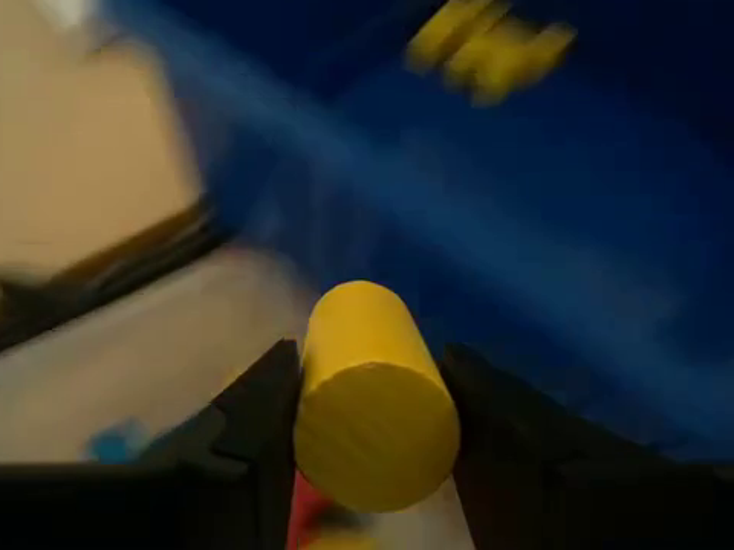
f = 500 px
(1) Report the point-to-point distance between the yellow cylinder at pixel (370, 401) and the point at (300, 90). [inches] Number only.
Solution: 16.8
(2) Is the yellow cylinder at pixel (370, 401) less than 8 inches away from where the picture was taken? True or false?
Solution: true
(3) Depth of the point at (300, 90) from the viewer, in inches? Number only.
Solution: 18.2
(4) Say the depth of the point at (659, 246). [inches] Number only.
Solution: 17.8
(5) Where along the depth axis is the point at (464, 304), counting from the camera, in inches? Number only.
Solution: 8.0
